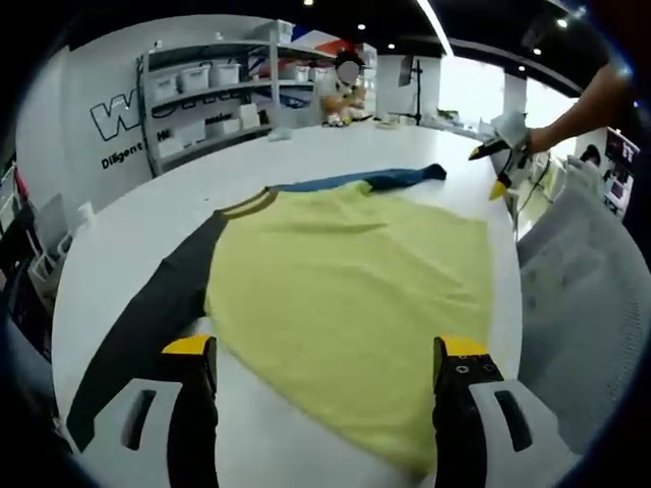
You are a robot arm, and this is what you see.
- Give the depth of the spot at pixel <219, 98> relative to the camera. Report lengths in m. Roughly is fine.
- Somewhere near 2.03m.
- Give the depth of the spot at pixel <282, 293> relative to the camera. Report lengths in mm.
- Roughly 212mm from the viewpoint.
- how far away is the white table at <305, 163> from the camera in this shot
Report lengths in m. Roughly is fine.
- Somewhere near 0.58m.
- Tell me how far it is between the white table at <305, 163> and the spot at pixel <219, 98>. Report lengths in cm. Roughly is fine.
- ~255cm
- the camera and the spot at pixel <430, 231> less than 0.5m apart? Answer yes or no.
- Yes
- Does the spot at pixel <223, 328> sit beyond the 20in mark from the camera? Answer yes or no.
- No
